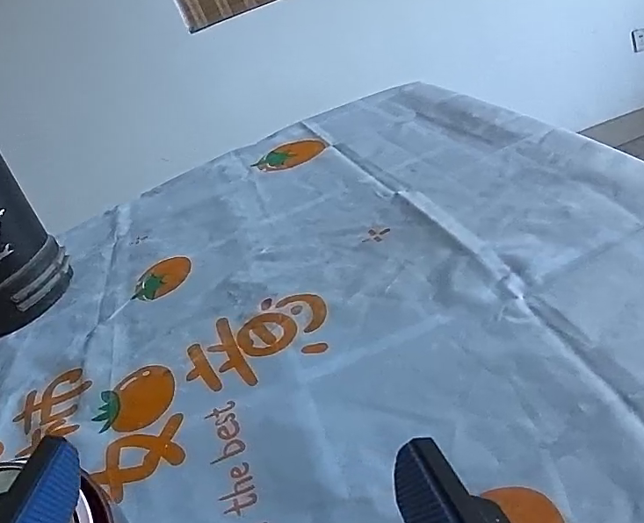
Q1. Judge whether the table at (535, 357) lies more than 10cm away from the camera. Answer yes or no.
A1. Yes.

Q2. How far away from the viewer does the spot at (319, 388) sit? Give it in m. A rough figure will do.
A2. 0.27m.

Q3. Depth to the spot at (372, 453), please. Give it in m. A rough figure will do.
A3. 0.22m.

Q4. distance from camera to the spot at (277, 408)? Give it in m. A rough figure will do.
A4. 0.27m.

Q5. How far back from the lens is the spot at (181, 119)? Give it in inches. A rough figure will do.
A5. 66in.

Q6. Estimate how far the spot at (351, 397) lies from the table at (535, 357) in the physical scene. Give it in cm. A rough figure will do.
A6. 9cm.

